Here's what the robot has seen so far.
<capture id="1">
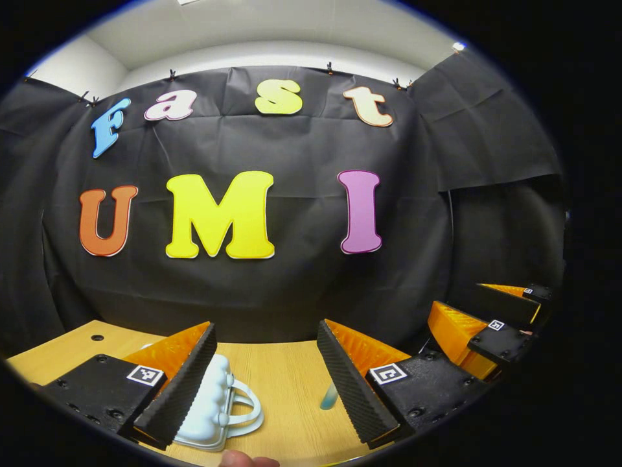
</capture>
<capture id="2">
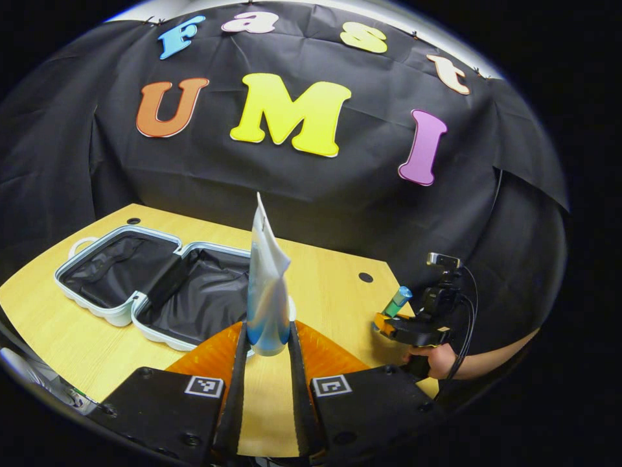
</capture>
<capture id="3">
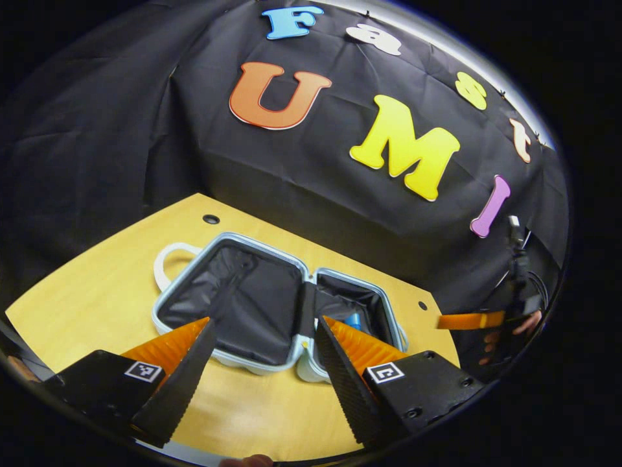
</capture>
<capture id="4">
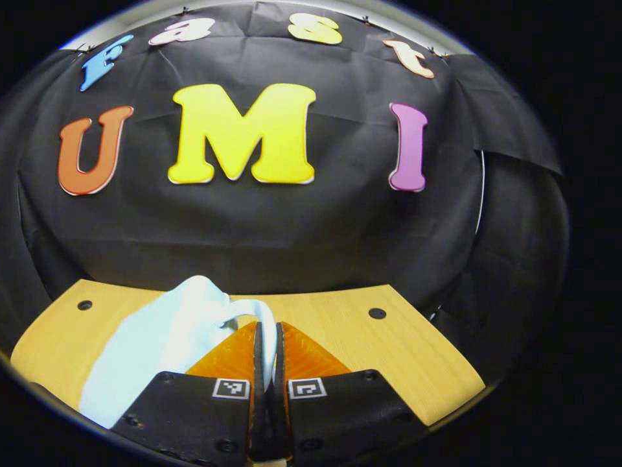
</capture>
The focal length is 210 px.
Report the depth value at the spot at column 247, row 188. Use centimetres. 42.4 cm
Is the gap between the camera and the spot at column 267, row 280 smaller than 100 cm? Yep
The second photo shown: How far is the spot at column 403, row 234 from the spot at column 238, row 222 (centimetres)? 60.4 cm
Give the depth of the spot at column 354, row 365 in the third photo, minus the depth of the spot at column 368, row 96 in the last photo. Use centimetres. -34.9 cm
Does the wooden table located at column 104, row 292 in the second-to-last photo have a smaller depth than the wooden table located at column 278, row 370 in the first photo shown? Yep
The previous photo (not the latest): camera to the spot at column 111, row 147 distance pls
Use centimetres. 32.4 cm
